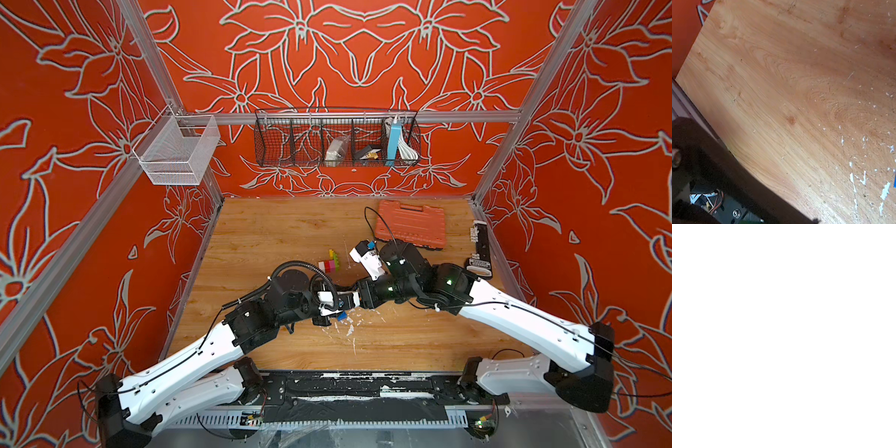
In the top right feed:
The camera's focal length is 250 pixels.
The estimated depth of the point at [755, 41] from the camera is 49.1cm.
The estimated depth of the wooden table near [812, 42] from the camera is 41.5cm.
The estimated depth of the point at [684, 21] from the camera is 62.0cm.
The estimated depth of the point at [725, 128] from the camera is 48.6cm.
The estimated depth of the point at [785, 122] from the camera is 41.0cm.
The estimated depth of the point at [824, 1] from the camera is 42.0cm.
